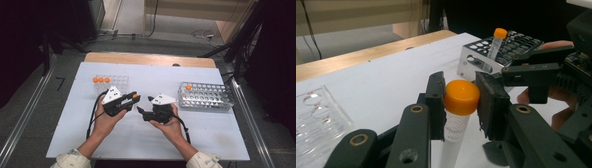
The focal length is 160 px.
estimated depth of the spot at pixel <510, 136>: 7.4 cm.
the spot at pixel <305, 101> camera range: 16.9 cm.
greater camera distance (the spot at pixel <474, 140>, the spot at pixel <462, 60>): The spot at pixel <462, 60>.
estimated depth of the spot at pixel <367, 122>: 24.2 cm.
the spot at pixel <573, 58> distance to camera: 13.6 cm.
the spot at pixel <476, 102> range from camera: 9.4 cm.
